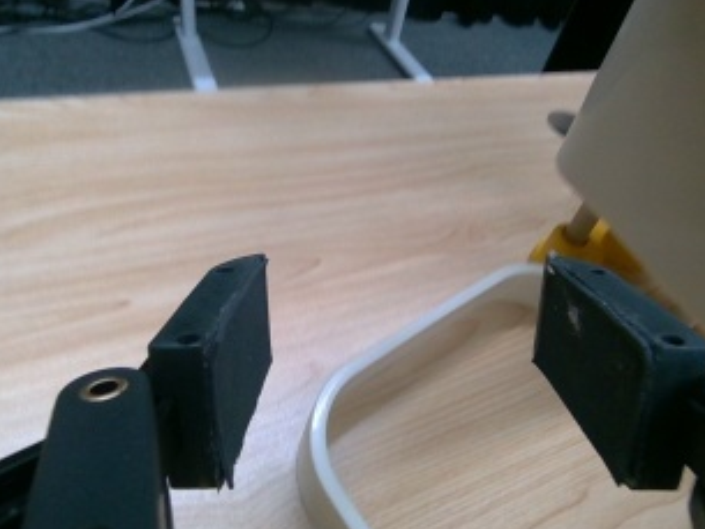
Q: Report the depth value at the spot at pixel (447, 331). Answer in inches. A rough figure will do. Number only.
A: 10
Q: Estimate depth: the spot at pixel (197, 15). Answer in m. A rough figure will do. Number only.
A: 1.80
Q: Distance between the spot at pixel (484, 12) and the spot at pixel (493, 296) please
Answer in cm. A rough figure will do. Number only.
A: 236
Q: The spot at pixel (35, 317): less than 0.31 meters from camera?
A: yes
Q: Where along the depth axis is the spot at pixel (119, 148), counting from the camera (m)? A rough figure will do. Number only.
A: 0.31
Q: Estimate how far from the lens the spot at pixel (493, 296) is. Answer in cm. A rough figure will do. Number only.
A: 28
